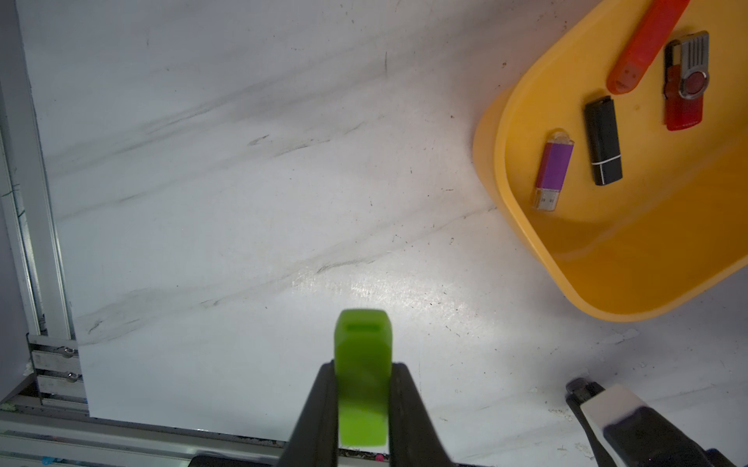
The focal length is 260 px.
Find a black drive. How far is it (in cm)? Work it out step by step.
Position in the image: (603, 142)
Edges: (597, 99), (609, 183)
Size in pixels = √((609 − 597)² + (183 − 99)²) = 85 px
Real size ≈ 5.7 cm
Depth = focal length × real size ÷ size in pixels = 260 × 5.7 ÷ 85 = 17.4 cm
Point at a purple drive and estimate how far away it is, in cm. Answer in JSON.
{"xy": [554, 169], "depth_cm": 19.0}
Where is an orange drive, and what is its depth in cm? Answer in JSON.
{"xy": [643, 44], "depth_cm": 17.0}
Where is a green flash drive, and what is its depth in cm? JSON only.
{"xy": [361, 339], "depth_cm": 8.1}
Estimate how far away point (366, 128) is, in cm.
19.5
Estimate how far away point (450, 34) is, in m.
0.178
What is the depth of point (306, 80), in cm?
18.7
